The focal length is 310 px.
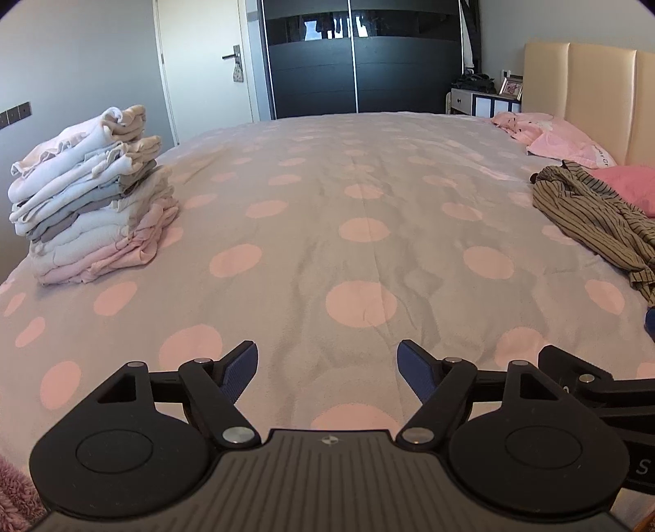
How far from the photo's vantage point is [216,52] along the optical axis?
1.93m

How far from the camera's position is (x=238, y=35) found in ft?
6.05

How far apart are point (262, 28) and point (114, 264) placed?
246.8 cm

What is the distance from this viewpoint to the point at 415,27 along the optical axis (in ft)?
5.84

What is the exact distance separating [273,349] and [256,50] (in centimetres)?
259.0

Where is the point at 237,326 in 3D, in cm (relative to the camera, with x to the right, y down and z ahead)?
(-9.4, 5.2, 29.6)

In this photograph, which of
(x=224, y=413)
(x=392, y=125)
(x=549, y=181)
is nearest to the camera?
(x=224, y=413)

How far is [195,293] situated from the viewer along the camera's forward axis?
34.4cm

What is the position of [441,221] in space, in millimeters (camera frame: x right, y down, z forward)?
(172, -83, 446)

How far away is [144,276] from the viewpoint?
37.9 cm

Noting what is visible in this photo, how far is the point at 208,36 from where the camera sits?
5.984 feet

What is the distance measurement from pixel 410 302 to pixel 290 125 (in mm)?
1224

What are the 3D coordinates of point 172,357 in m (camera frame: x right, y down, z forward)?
(-0.156, 0.081, 0.266)

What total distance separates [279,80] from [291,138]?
5.362 feet

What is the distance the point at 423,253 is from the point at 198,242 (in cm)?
33.0

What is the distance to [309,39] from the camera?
1.92m

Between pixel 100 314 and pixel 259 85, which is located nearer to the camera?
pixel 100 314

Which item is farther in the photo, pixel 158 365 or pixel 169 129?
pixel 169 129

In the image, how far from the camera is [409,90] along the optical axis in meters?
2.11

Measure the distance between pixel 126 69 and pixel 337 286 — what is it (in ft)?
8.34

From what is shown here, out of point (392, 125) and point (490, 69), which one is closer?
point (392, 125)

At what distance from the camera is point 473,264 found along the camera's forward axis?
0.35 m

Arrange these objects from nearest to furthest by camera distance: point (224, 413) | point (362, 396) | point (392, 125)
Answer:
point (224, 413) → point (362, 396) → point (392, 125)
